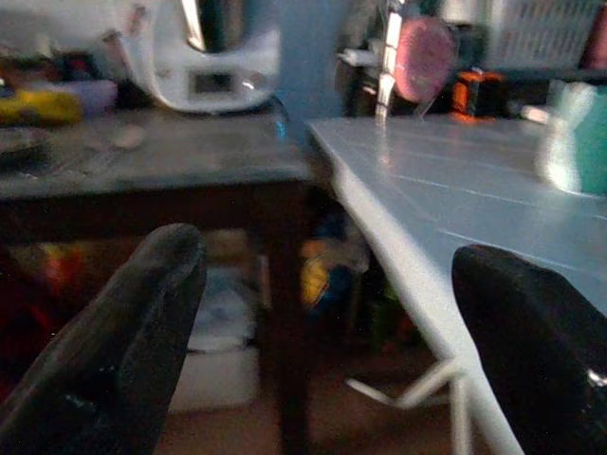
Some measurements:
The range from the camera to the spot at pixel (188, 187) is 478mm.
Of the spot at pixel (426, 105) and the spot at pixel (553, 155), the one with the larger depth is the spot at pixel (426, 105).
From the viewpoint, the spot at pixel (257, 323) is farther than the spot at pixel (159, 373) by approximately 879mm.
